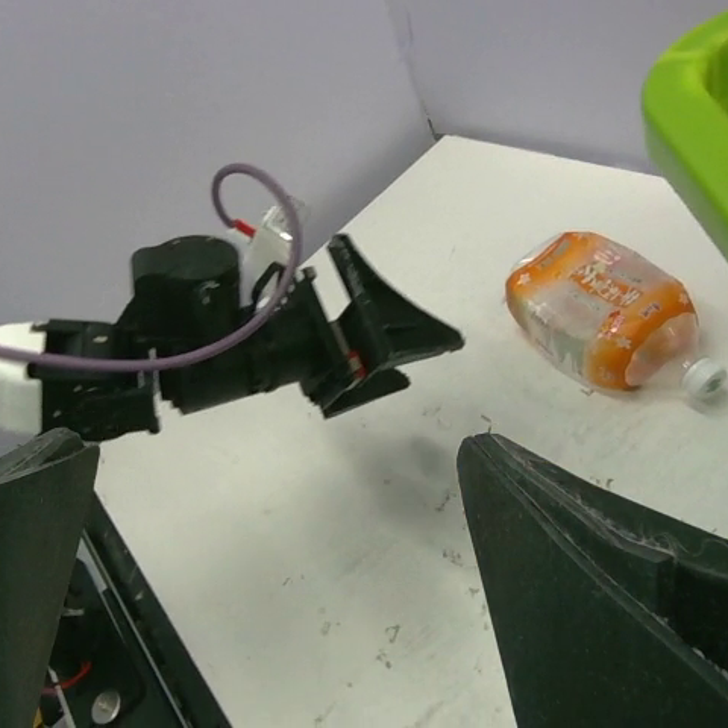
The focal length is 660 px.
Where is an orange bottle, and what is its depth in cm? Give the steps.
Location: (602, 310)
Edges: (524, 261), (718, 391)
Size in the image = sqrt((718 - 524)**2 + (391 - 261)**2) = 234 px
Real size ~ 19.7 cm
Depth = focal length * real size / size in the image = 660 * 19.7 / 234 = 55.6 cm
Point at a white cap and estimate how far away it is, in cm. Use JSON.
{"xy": [706, 372], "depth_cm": 53.9}
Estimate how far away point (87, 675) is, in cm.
61.9
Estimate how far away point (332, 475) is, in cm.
65.9
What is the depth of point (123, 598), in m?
0.680
